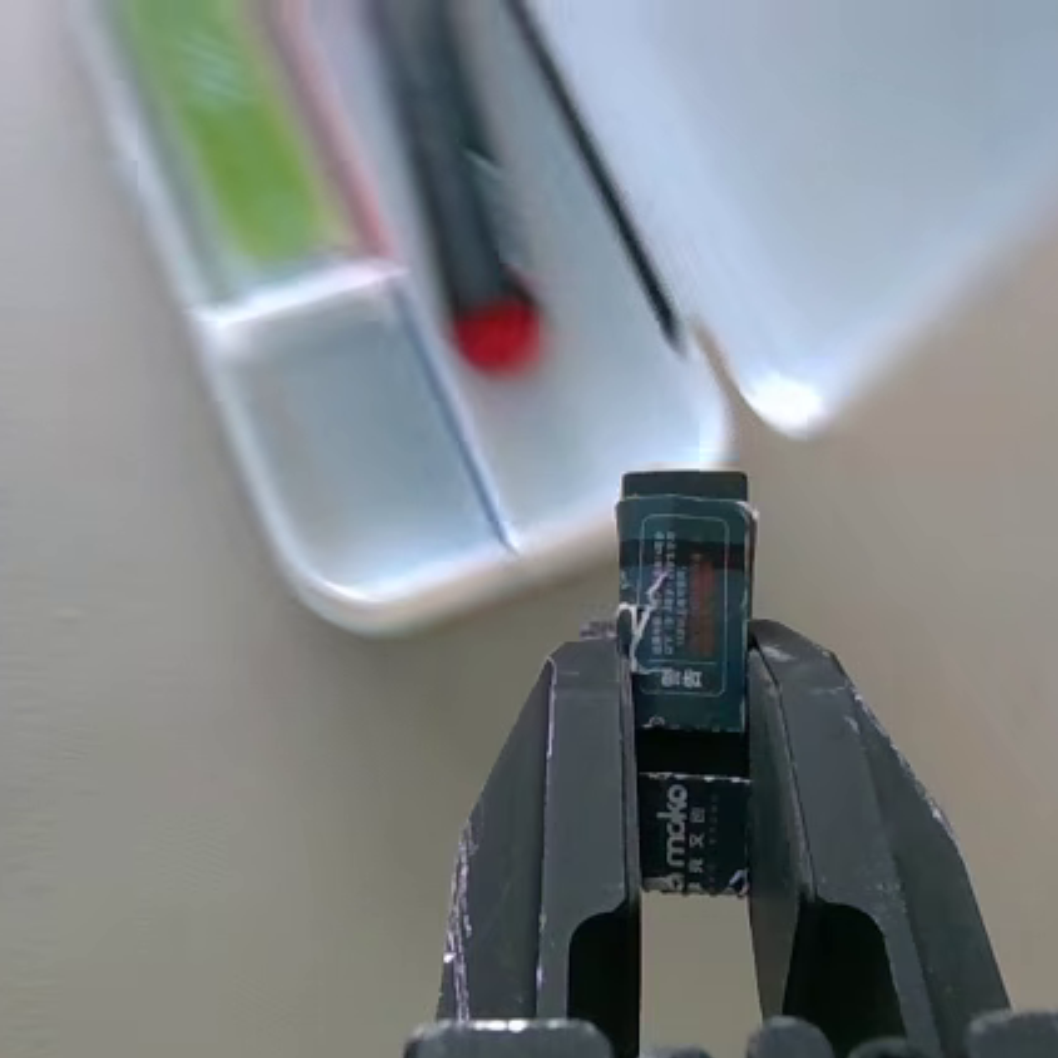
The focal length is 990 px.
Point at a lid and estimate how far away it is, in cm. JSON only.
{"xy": [823, 161], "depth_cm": 15.3}
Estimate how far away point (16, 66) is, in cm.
20.6
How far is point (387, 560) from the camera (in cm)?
18.3
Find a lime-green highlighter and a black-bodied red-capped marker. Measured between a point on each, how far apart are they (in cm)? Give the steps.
Lime-green highlighter: pixel (214, 89), depth ≈ 19.4 cm
Black-bodied red-capped marker: pixel (495, 312), depth ≈ 19.0 cm
Offset in the image plane ≈ 7.2 cm
Depth offset = 19.4 − 19.0 = 0.4 cm
Straight-line distance = √(offset in the image plane² + depth offset²) = √(7.2² + 0.4²) = 7.2 cm
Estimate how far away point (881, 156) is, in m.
0.142
